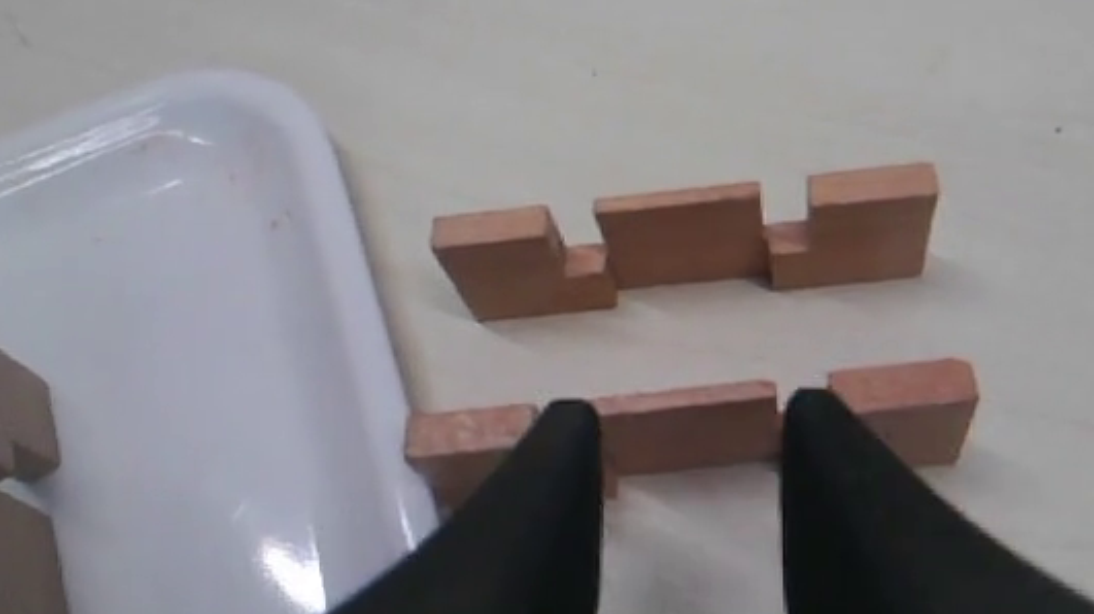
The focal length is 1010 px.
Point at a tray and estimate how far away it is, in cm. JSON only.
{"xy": [186, 289], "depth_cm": 18.2}
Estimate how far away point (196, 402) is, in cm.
17.0
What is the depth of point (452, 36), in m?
0.210
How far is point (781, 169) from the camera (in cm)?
18.1
